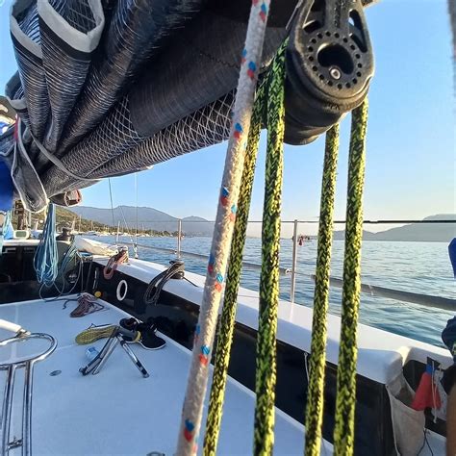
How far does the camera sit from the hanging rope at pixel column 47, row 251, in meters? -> 3.186
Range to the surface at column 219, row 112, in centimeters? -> 146.5
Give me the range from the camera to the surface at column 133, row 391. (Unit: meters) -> 2.150
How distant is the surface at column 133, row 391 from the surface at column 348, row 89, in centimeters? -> 191.7
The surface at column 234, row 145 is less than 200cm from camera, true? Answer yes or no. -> yes
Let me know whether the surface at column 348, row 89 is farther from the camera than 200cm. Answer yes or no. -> no
